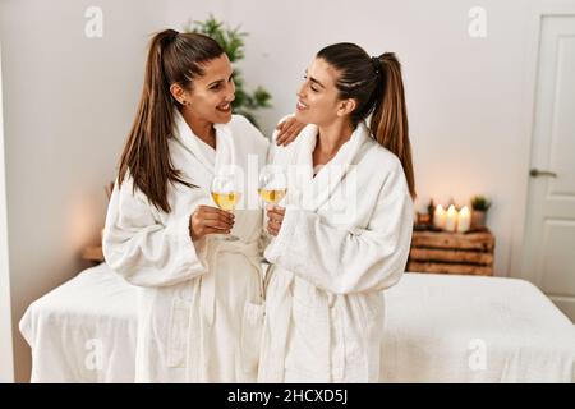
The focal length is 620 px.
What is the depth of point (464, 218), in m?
3.162
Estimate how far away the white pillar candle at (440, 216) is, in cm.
322.7
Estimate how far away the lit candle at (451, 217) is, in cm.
318.2
